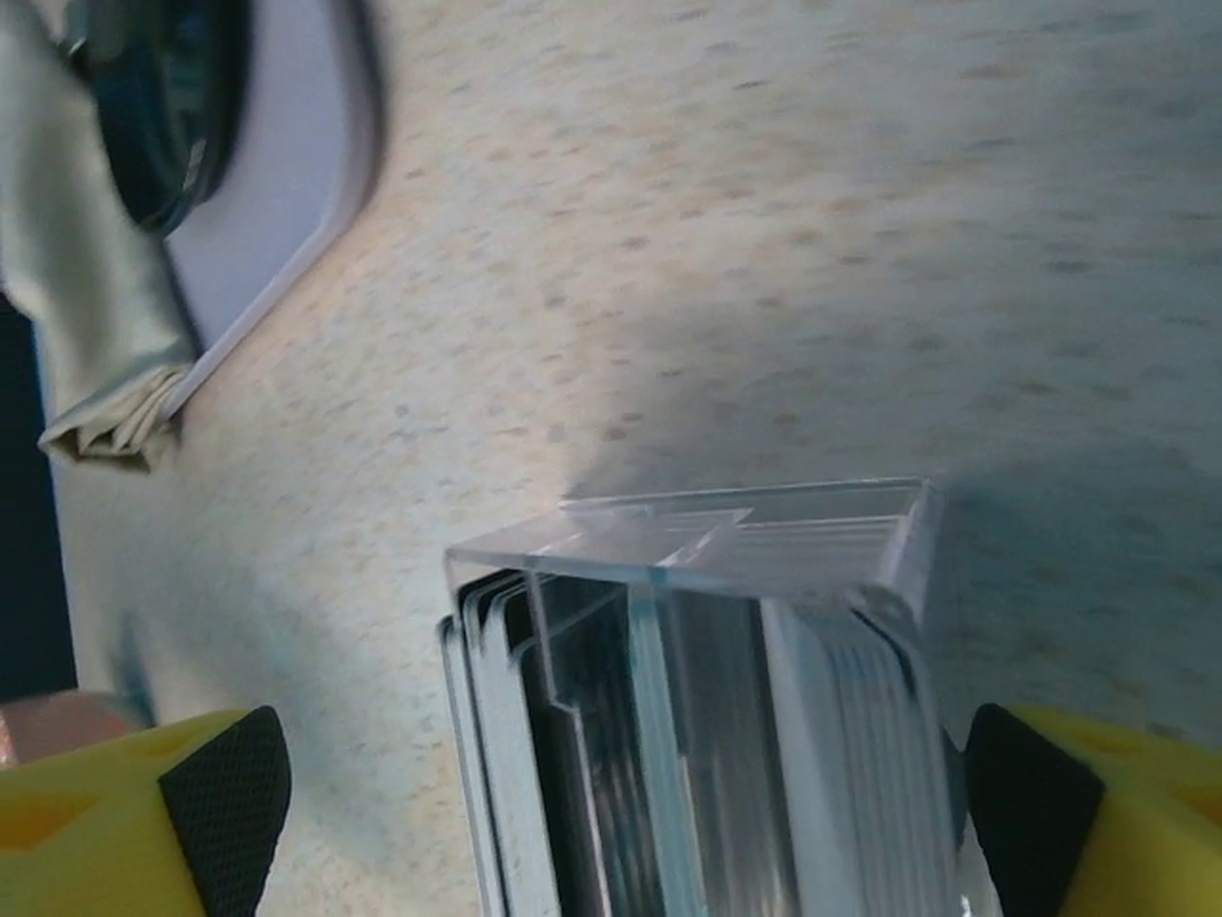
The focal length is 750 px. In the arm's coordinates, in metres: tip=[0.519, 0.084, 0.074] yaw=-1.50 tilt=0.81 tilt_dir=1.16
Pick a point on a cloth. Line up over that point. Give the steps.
Cloth: at (83, 272)
Where the gripper would land: (719, 693)
Gap right in the picture ≈ -0.395 m
Gap up in the picture ≈ 0.104 m
Picture right, in the arm's axes = (cos(yaw), sin(yaw)) = (cos(-1.50), sin(-1.50)) = (0.071, -0.997)
Picture up, in the arm's axes = (-sin(yaw), cos(yaw)) = (0.997, 0.071)
Move = gap right × picture right + gap up × picture up = -0.395 × (0.071, -0.997) + 0.104 × (0.997, 0.071) = (0.076, 0.401) m
Goal = tip + move = (0.519, 0.084) + (0.076, 0.401) = (0.595, 0.485) m
Distance to move = √(0.076² + 0.401²) = 0.408 m
Lined up before moving (within 0.02 m)? 0.408 ≥ 0.02, so no
